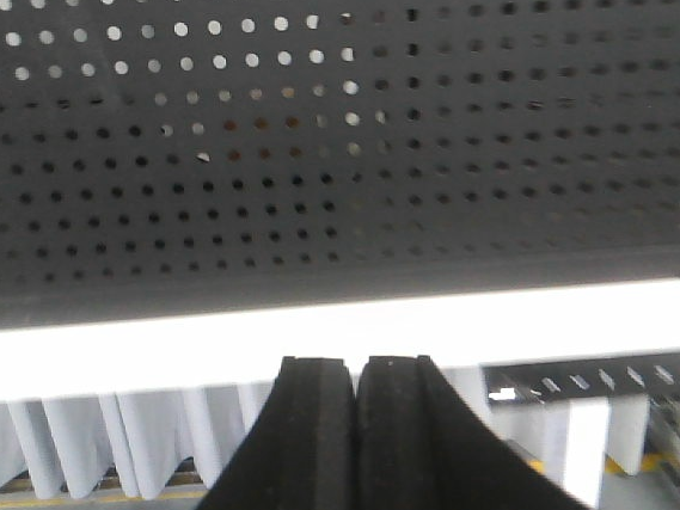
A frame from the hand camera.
<question>Now find how far point (657,148) is from point (677,77).
[A] 11.5 cm
[B] 2.2 cm
[C] 3.9 cm
[D] 6.7 cm</question>
<answer>[C] 3.9 cm</answer>
<question>the depth at point (657,148)?
[A] 32.4 cm
[B] 6.8 cm
[C] 70.5 cm
[D] 14.9 cm</question>
<answer>[A] 32.4 cm</answer>
<question>What is the distance between the camera and the table at (334,325)?
[A] 16.6 cm
[B] 23.9 cm
[C] 34.6 cm</question>
<answer>[C] 34.6 cm</answer>
